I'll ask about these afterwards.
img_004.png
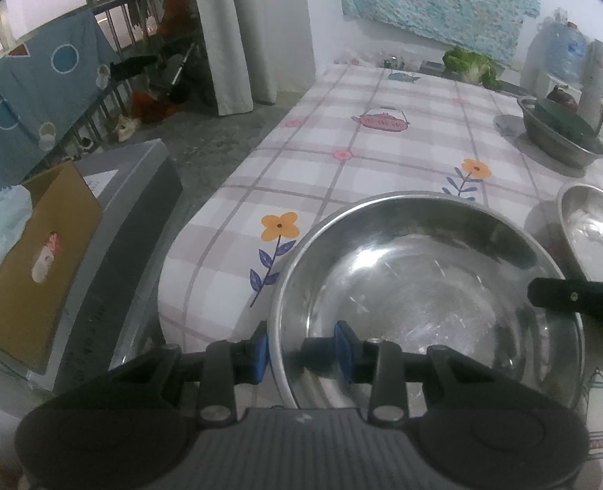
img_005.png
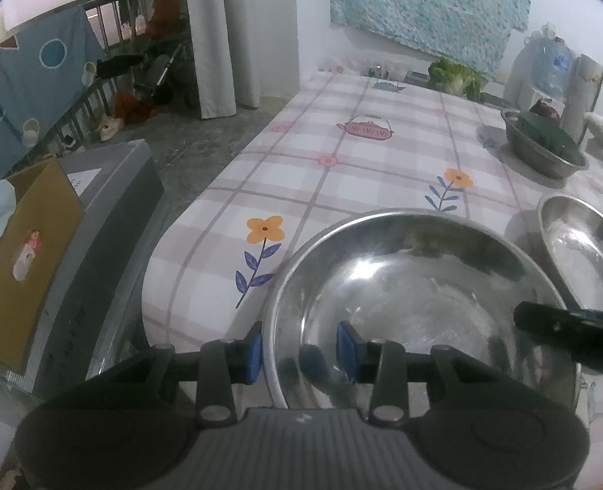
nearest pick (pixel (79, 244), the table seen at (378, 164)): The table seen at (378, 164)
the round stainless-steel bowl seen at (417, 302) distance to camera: 17.5 centimeters
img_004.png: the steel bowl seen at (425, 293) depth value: 17.7 centimeters
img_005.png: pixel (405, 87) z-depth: 50.8 centimeters
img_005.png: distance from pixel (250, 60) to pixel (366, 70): 85.5 centimeters
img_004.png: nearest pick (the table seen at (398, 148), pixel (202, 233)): Pixel (202, 233)
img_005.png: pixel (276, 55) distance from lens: 150.3 centimeters
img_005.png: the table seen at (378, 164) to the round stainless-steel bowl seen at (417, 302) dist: 18.3 centimeters
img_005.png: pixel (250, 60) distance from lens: 137.7 centimeters
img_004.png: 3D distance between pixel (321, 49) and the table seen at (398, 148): 168.0 centimeters
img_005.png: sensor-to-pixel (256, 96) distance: 155.9 centimeters
